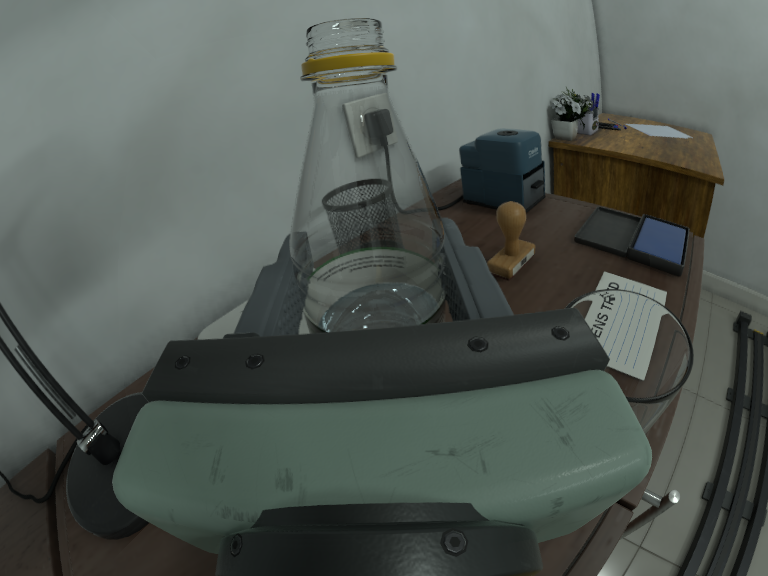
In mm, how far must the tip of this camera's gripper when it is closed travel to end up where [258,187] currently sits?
295

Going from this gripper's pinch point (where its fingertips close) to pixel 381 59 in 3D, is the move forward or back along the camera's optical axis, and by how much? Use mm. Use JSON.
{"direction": "back", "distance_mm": 79}

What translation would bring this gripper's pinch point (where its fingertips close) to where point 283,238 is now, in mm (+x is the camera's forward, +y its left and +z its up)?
(279, 130, 45)

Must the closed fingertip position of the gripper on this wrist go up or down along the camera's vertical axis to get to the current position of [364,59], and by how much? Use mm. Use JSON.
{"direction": "up", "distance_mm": 42}

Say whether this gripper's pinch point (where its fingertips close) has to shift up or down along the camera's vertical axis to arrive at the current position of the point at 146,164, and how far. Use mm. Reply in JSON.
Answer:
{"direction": "up", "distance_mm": 113}

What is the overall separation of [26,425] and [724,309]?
7.285ft

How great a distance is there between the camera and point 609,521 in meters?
0.138

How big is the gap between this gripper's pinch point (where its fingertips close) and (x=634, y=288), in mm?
290

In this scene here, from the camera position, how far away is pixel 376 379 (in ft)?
0.218

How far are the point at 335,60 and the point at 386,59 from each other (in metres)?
0.016

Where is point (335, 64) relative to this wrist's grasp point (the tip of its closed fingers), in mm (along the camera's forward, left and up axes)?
(-83, 7, 40)

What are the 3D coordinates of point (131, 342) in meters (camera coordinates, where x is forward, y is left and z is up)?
(0.335, 0.313, -0.068)

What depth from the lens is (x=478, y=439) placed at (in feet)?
0.172

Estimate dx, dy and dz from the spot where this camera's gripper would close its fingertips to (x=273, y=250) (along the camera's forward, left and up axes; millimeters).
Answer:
(275, 142, 28)

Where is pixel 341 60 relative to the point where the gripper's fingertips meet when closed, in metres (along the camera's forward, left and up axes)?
(-0.083, 0.006, 0.041)

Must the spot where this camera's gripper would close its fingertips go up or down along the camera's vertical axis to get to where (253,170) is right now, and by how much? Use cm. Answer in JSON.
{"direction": "up", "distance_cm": 12.3}

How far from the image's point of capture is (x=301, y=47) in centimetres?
35.4

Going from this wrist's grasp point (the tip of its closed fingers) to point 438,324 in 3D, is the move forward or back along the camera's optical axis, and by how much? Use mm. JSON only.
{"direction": "back", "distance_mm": 84}

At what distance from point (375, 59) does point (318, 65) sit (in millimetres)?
16

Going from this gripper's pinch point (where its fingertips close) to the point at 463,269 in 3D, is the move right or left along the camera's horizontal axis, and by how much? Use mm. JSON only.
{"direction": "right", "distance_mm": 35}
